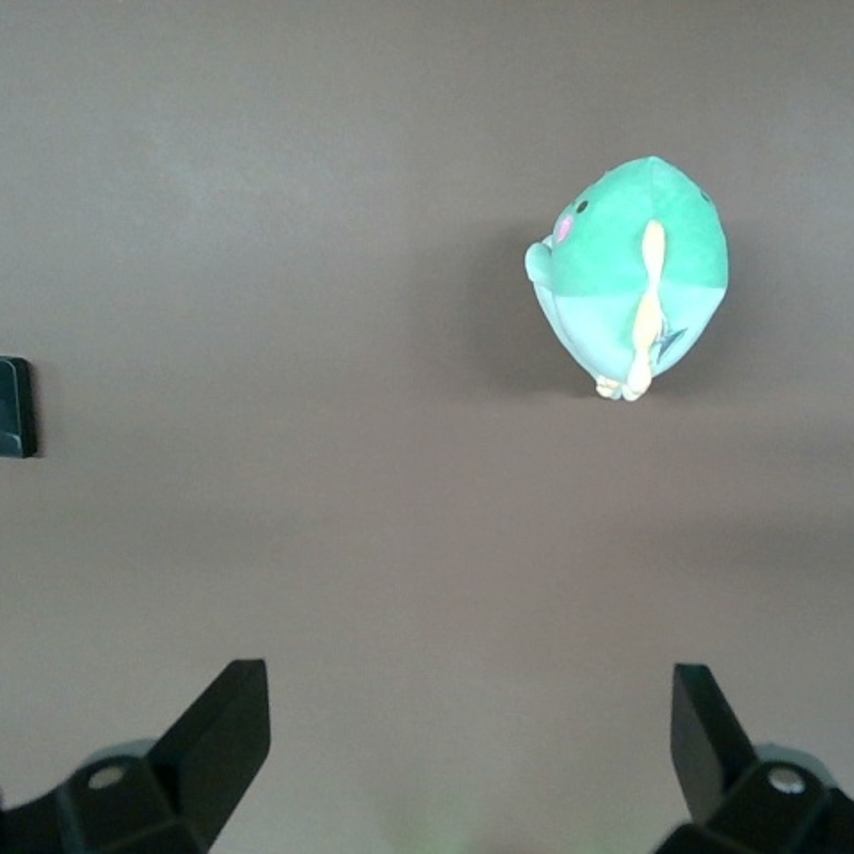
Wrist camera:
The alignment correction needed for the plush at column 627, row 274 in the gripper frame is 7 centimetres to the right and 12 centimetres up.
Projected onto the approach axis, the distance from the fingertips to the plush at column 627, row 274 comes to 22 centimetres.
